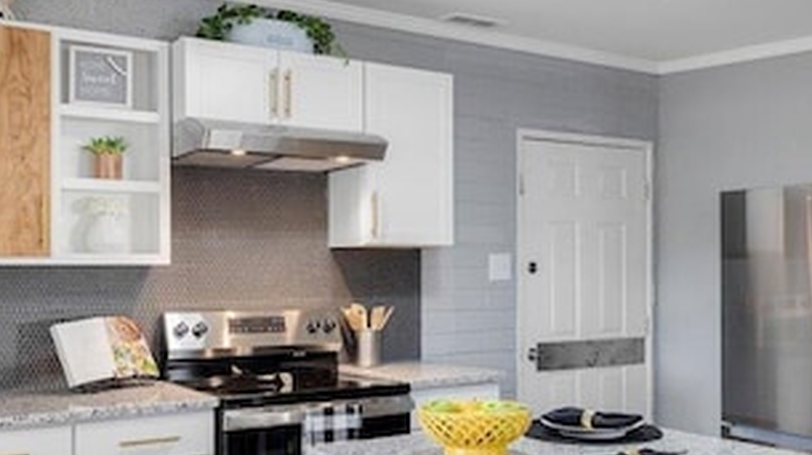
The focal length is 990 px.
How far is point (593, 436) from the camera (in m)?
2.38
